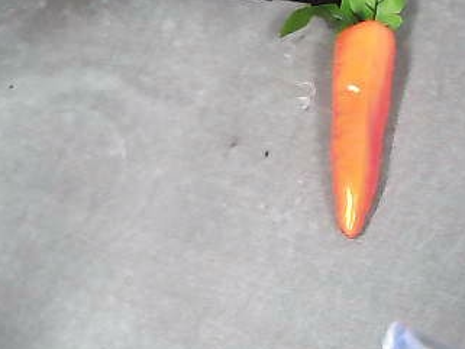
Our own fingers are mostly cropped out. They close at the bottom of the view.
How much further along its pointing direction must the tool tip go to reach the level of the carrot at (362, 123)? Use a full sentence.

The forward distance from the fingertips along the gripper's pointing direction to the carrot at (362, 123) is 266 millimeters.

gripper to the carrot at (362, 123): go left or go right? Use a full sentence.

To grasp the carrot at (362, 123), the jaws have to slide right.

